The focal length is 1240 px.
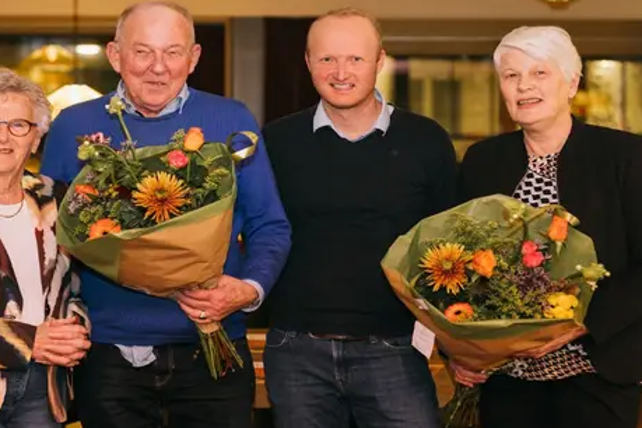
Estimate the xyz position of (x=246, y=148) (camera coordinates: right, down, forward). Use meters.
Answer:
(-0.17, -0.15, 2.76)

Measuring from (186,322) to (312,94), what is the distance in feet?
27.9

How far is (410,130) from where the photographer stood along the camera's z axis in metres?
3.08

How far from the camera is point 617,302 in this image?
2.77 m

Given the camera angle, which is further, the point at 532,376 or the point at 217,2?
the point at 217,2

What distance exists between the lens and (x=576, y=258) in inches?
104

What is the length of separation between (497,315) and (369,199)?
0.51 meters

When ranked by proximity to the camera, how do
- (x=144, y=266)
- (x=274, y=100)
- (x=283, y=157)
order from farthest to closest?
(x=274, y=100) > (x=283, y=157) > (x=144, y=266)

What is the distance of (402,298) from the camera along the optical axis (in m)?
2.72

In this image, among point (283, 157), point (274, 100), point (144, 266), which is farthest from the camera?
point (274, 100)

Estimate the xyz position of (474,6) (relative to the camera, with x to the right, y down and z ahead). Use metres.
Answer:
(1.41, -1.91, 11.32)

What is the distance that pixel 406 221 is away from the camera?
301 cm

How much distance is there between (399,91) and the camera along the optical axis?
11590 mm

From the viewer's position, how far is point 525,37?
283 cm

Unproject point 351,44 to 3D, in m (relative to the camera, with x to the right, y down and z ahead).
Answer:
(0.07, -0.41, 2.96)

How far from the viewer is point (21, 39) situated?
37.8 feet

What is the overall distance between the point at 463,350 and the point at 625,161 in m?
0.58

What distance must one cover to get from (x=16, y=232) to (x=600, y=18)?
9.36 meters

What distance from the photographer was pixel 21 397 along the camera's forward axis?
276 cm

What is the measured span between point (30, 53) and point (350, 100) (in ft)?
29.9

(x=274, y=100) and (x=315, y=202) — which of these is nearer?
(x=315, y=202)

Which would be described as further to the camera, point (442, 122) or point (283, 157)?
point (442, 122)

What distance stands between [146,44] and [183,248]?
0.56 m
